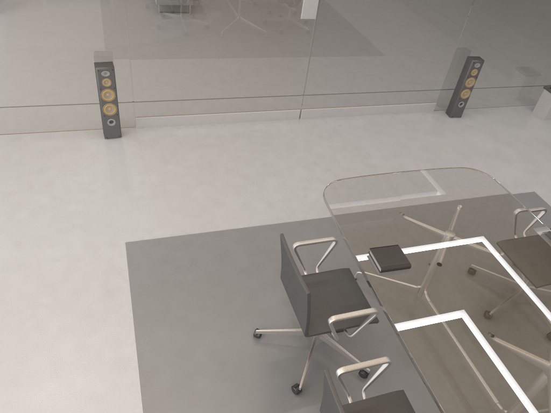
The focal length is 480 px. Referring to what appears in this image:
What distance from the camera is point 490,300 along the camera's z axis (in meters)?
2.49

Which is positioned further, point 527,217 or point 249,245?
point 249,245

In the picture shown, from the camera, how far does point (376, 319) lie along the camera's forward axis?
2686 millimetres

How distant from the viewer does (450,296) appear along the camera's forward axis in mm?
2481

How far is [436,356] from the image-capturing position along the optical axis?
7.17 feet

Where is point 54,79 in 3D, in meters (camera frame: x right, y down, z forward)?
(-1.92, -1.10, 4.14)

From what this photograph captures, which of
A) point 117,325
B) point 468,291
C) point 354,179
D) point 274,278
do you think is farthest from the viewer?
point 274,278

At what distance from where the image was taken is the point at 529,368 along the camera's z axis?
220cm

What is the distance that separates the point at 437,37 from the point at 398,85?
61 cm

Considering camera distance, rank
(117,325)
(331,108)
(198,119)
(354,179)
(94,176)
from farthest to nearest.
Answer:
(331,108), (198,119), (94,176), (354,179), (117,325)

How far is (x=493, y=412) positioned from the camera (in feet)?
6.59

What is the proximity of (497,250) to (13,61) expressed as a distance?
12.9 feet

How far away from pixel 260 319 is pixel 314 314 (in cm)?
56

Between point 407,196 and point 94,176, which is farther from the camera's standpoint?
point 94,176

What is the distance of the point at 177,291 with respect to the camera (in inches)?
126

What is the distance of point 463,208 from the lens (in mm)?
3074

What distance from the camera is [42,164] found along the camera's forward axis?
406 centimetres

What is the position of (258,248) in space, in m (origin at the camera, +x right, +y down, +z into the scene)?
(-0.13, 0.31, 3.60)

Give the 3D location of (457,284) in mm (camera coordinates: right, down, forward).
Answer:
(970, 418, 2550)

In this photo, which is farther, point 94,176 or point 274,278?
point 94,176

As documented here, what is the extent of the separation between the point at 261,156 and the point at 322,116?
108cm

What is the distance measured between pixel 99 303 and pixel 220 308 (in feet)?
2.54

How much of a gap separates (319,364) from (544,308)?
50.4 inches
